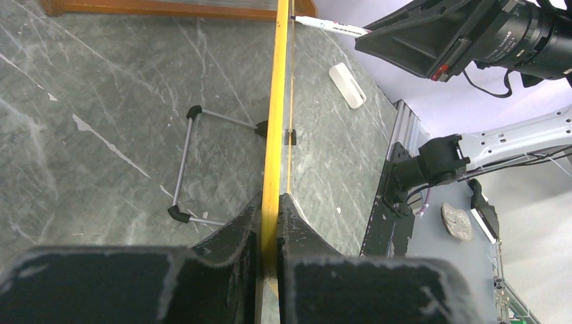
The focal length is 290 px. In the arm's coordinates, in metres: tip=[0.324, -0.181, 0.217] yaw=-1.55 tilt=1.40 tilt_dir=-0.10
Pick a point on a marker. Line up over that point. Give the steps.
Marker: at (330, 26)
Spot straight below the gripper: (157, 254)
Error right in the picture ≈ 0.072 m
Error up in the picture ≈ 0.203 m
Picture right, in the arm's axes = (cos(yaw), sin(yaw)) = (cos(-1.55), sin(-1.55)) = (0.021, -1.000)
Picture up, in the arm's axes = (-sin(yaw), cos(yaw)) = (1.000, 0.021)
Move = error right × picture right + error up × picture up = 0.072 × (0.021, -1.000) + 0.203 × (1.000, 0.021) = (0.205, -0.068) m
Target = tip + move = (0.324, -0.181) + (0.205, -0.068) = (0.529, -0.249) m
Length of the move = √(0.205² + (-0.068)²) = 0.216 m
Lined up before moving (within 0.02 m)? 0.216 ≥ 0.02, so no
